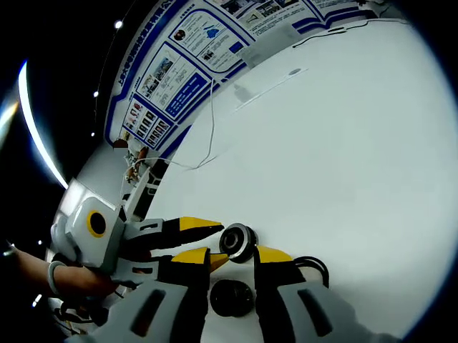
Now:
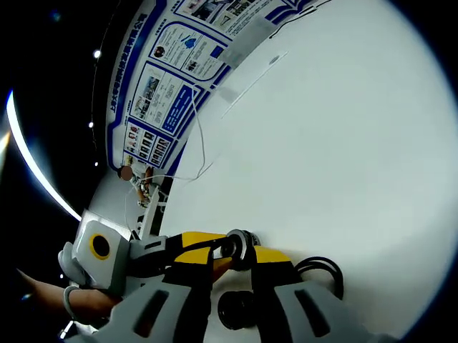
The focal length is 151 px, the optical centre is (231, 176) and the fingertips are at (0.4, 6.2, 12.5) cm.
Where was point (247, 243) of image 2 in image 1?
[249, 237]
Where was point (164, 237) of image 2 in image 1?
[160, 220]
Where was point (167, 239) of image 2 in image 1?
[163, 222]
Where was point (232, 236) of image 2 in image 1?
[234, 229]
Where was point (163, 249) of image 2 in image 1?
[159, 231]
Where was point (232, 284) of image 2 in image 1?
[226, 273]
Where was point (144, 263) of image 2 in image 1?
[138, 244]
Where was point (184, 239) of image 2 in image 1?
[182, 223]
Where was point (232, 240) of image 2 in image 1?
[233, 232]
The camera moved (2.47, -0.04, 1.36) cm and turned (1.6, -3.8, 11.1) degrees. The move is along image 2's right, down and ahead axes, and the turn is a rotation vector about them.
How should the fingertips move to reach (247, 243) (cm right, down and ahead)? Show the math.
Match in image 1: (249, 237)
Lens distortion: small
With the camera's turn undone = (249, 237) rotated by (-1.6, 3.8, -11.1) degrees = (272, 237)
Shift in x = 272 - 247 = 25 px
Pixels from centre = 272 - 231 = 41 px
Depth = (focal length × move right - pixels from centre × move ahead) / shift = (151 × 2.47 - 41 × 1.36) / 25 = (372.97 - 55.76) / 25 = 317.21 / 25 = 12.7 cm
Right of the camera ≈ 1.4 cm
Down from the camera ≈ 6.0 cm
From the fingertips = (right, down, depth) - fingertips = (1.4, 6.0, 12.7) - (0.4, 6.2, 12.5) = (1.0, -0.2, 0.2) cm
Between the fingers? yes
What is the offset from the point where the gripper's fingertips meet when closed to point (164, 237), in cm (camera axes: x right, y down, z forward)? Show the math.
Match in image 1: (160, 220)
Lens distortion: too large to triangulate
Depth ≈ 15.4 cm
Right of the camera ≈ -7.9 cm
Down from the camera ≈ 7.1 cm
From the fingertips = (right, down, depth) - fingertips = (-7.9, 7.1, 15.4) - (0.4, 6.2, 12.5) = (-8.3, 0.9, 2.9) cm
Between the fingers? no
